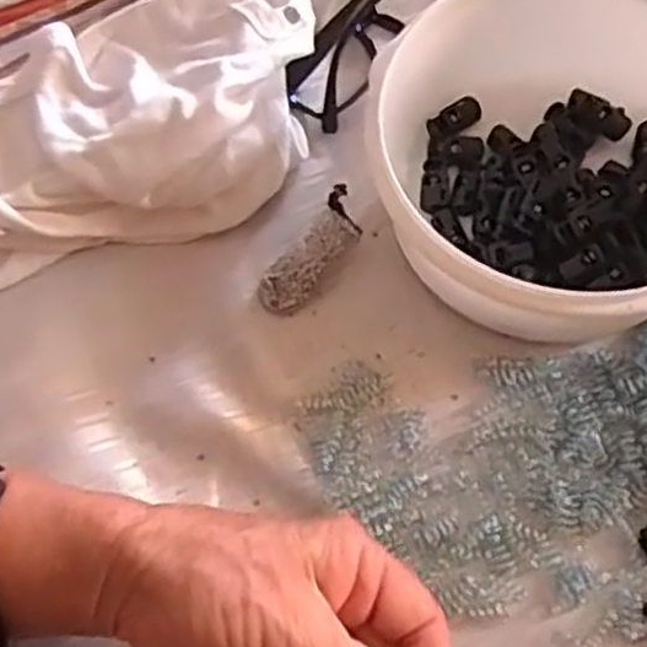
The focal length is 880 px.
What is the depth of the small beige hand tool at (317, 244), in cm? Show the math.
Edge pixels: (348, 191), (259, 303)
Real size parallel to the image plane: about 6.6 cm
Size in the image = sqrt((348 - 259)^2 + (303 - 191)^2) = 143 px
Depth = focal length * real size / size in the image = 880 * 6.6 / 143 = 40.6 cm
